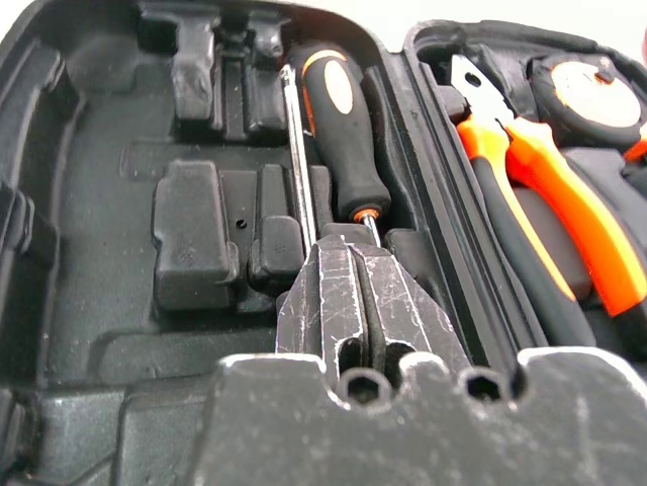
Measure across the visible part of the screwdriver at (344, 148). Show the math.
Real span ≈ 2.0 cm
Endpoints: (320, 155), (372, 142)
Span in pixels = sqrt((372 - 320)^2 + (155 - 142)^2) = 54 px
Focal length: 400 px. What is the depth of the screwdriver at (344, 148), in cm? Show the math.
Depth = focal length * real span / span in pixels = 400 * 2.0 / 54 = 14.8 cm
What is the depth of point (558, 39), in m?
0.209
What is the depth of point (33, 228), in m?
0.111
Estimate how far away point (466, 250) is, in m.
0.127
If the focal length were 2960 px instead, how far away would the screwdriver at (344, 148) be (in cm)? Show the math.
Depth = focal length * real span / span in pixels = 2960 * 2.0 / 54 = 109.6 cm
